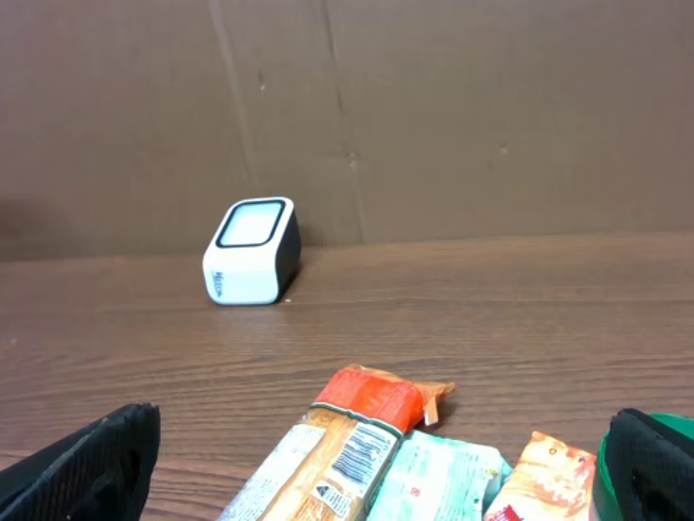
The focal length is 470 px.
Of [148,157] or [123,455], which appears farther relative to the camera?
[148,157]

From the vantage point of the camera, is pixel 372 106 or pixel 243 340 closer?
pixel 243 340

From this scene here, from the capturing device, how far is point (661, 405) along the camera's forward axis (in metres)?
0.312

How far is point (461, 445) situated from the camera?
285 millimetres

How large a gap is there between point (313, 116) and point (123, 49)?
0.884ft

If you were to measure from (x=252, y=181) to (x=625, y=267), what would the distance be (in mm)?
486

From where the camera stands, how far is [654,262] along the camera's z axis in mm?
481

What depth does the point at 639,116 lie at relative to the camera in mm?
496

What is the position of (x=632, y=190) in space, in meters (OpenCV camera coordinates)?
(0.342, -0.084, 0.531)

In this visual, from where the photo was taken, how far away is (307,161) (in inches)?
24.97

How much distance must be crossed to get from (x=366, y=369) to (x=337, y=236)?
0.339m

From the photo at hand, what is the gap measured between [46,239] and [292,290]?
0.518 meters

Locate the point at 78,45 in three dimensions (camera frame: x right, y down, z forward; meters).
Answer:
(-0.358, -0.288, 0.653)

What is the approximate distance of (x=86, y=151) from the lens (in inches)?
28.65

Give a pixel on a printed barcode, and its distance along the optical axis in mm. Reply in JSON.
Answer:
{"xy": [357, 452], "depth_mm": 285}

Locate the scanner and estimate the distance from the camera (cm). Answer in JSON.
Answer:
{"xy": [252, 249], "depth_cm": 54.0}

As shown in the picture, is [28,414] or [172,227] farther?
[172,227]

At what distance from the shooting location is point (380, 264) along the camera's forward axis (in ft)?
1.942

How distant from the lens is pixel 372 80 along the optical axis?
1.849ft
